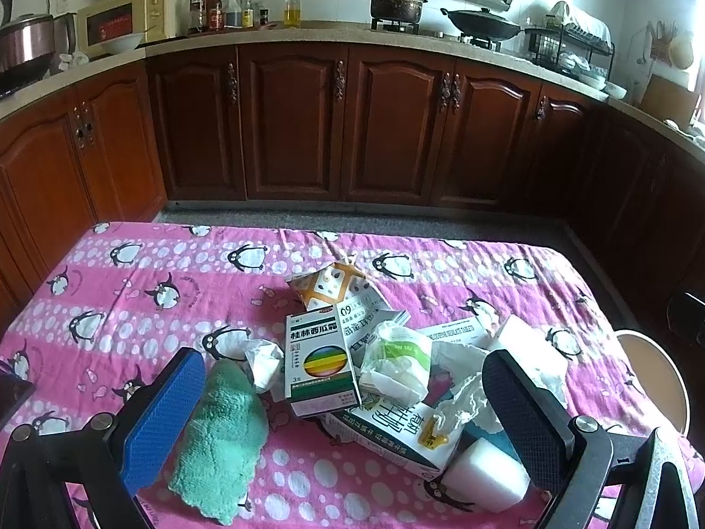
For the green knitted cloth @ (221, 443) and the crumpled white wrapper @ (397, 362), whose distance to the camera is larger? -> the crumpled white wrapper
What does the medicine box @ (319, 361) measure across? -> 5.0 centimeters
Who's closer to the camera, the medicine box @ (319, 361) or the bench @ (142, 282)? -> the medicine box
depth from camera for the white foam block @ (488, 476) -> 18.7 centimeters
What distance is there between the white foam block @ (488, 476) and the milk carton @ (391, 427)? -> 8.5 centimeters
